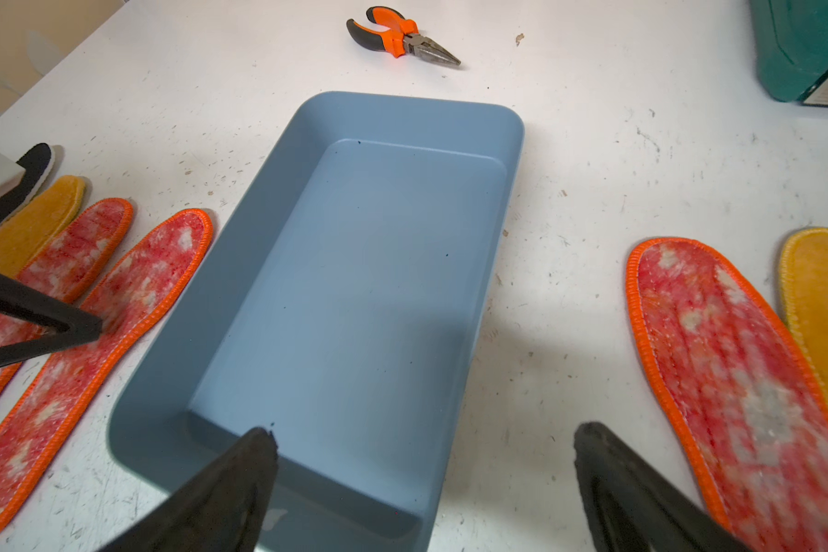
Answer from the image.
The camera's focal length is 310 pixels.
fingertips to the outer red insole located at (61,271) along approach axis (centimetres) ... 17.8
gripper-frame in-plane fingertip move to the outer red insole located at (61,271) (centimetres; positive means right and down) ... -31.8, 3.4
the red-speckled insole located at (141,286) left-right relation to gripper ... left
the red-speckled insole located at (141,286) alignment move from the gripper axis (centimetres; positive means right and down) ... -22.8, 3.5
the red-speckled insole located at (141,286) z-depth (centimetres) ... 25.1
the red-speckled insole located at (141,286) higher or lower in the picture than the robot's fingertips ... higher
